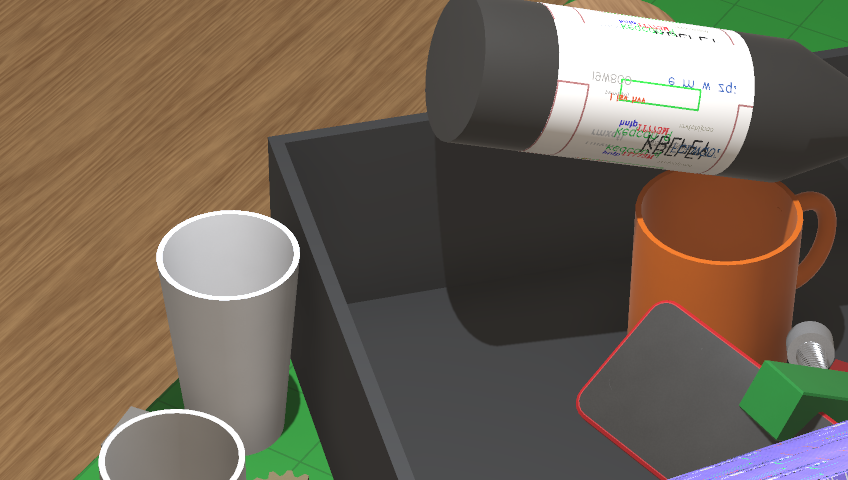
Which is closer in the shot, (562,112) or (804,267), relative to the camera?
(562,112)

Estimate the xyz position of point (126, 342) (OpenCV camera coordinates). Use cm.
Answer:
(-30.3, 10.4, 295.6)

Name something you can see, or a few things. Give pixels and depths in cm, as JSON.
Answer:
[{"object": "bolt", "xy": [810, 345], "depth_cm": 151.5}, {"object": "cup", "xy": [232, 331], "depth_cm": 144.3}]

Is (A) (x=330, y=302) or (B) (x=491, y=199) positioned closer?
(A) (x=330, y=302)

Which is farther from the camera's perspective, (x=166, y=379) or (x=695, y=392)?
(x=166, y=379)

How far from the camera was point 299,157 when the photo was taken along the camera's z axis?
1.528 meters

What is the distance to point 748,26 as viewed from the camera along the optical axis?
1.817 m

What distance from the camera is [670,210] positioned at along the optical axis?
156.0cm

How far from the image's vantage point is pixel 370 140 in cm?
153.4

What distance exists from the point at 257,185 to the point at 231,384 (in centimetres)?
169.9

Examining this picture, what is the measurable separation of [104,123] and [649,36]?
1.845 metres

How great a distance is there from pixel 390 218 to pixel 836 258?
10.19 inches

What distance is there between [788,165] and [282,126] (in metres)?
1.781

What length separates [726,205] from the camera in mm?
1564

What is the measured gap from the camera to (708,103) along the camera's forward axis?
1468 millimetres

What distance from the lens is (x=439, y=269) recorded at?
1.602 m

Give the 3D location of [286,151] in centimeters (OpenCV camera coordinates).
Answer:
(-7.2, -4.6, 151.4)

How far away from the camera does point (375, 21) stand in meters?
3.409
